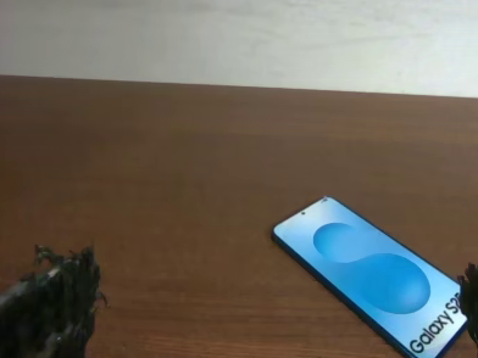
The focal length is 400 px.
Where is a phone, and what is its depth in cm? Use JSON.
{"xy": [389, 285], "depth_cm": 29.5}
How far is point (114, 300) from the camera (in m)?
0.285
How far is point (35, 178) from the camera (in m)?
0.405
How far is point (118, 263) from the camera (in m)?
0.314
